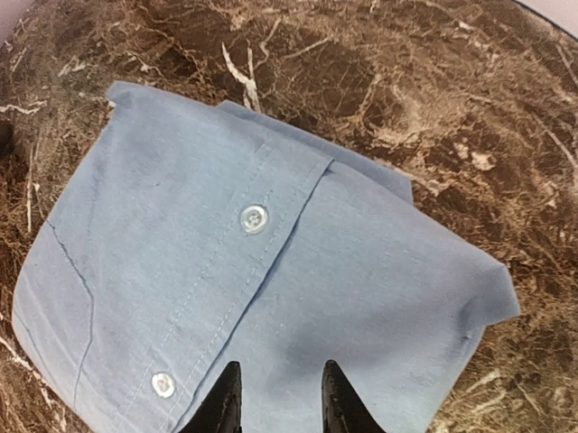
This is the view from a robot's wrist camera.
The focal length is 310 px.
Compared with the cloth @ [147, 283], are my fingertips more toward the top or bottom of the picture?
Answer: Bottom
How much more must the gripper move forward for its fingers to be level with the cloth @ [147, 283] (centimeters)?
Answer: 5 centimeters
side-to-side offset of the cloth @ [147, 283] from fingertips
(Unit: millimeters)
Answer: Left by 65 millimeters
